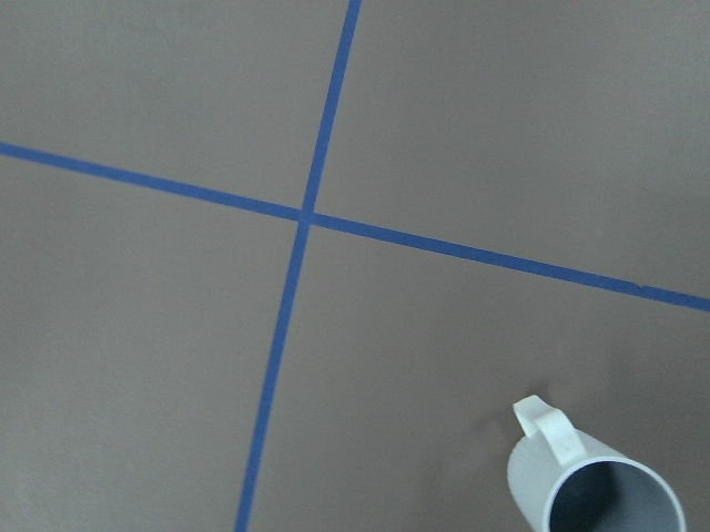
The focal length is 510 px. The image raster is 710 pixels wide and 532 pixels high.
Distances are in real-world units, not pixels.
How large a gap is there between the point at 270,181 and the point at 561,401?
0.300 meters

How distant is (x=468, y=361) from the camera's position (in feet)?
1.371

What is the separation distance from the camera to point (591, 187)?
42.3 cm

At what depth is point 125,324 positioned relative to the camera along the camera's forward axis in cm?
43.5

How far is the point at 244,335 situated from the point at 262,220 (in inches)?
3.85

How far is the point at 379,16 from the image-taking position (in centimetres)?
44.3

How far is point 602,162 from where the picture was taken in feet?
1.393

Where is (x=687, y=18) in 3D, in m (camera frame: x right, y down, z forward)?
(0.279, -0.210, 0.429)

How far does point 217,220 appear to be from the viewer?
437 millimetres

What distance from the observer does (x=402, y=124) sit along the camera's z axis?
0.436 meters

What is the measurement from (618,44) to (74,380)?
538mm

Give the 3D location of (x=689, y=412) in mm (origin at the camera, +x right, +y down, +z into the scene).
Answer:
(265, 115, 406)

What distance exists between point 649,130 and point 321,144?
0.273 meters

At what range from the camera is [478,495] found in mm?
410

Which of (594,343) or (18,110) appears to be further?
(18,110)

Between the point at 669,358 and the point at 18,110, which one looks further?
the point at 18,110

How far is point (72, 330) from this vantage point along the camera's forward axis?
437 millimetres

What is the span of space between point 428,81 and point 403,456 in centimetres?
31.2

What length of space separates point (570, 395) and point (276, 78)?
36.0cm

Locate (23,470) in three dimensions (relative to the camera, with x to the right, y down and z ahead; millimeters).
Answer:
(-279, 171, 431)

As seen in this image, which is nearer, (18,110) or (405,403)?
(405,403)
